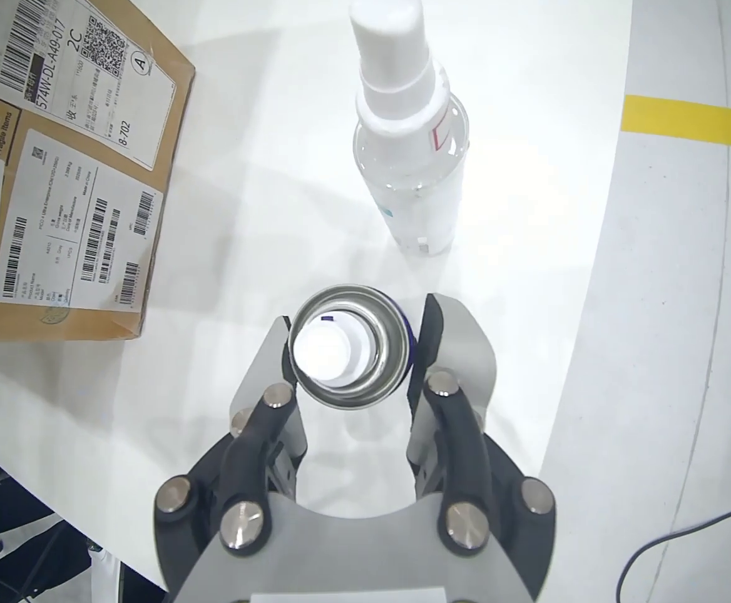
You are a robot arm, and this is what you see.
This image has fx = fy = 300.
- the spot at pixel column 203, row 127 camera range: 9.4 inches
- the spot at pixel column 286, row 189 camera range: 8.4 inches
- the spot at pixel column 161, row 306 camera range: 9.4 inches
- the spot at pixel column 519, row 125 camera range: 7.0 inches
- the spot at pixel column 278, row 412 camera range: 3.0 inches
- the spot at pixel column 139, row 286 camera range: 9.1 inches
